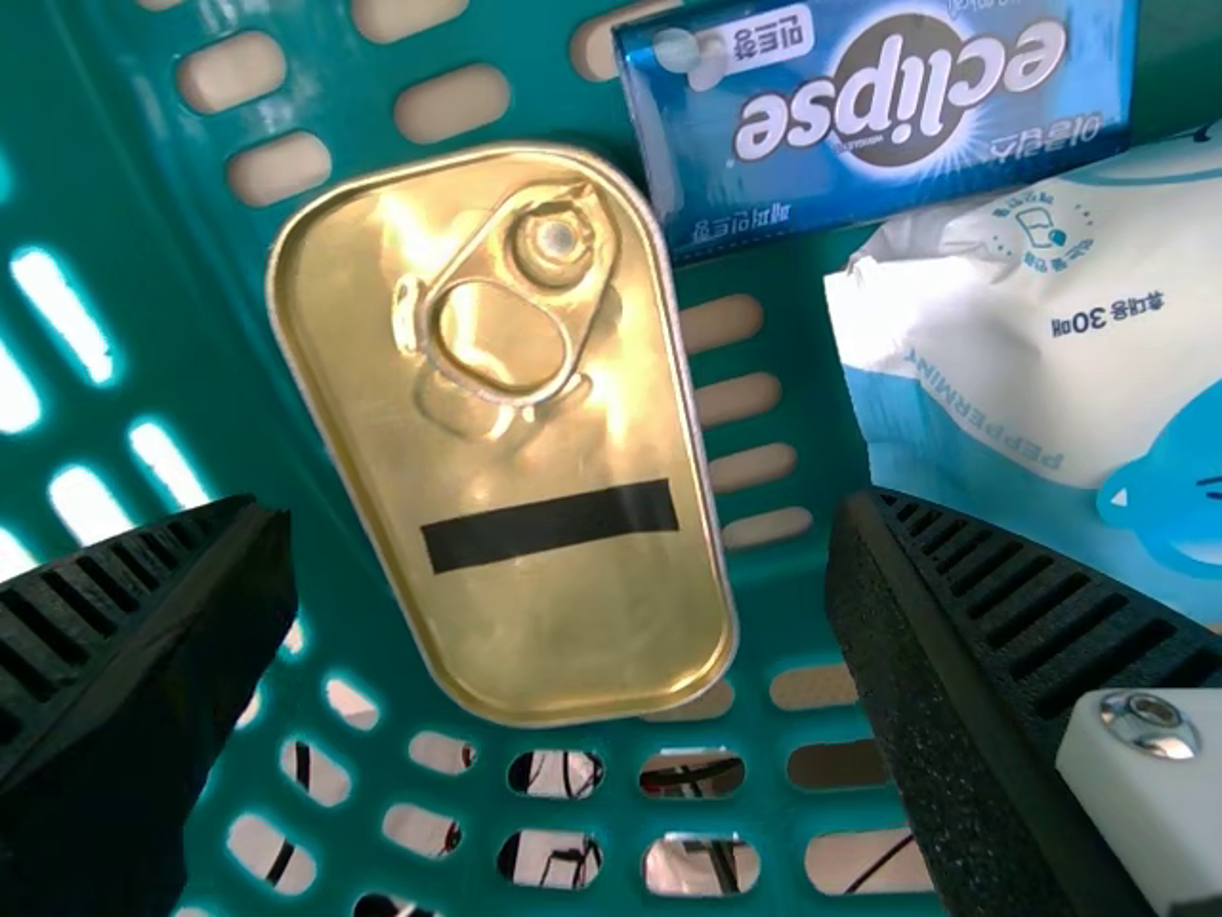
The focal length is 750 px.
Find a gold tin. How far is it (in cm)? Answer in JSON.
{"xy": [472, 304], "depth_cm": 10.4}
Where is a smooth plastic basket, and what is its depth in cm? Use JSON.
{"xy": [142, 367], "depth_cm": 13.9}
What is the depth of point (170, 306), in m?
0.144
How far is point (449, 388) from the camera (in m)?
0.110
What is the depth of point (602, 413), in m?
0.112
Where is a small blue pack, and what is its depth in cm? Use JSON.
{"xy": [787, 115], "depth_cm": 11.5}
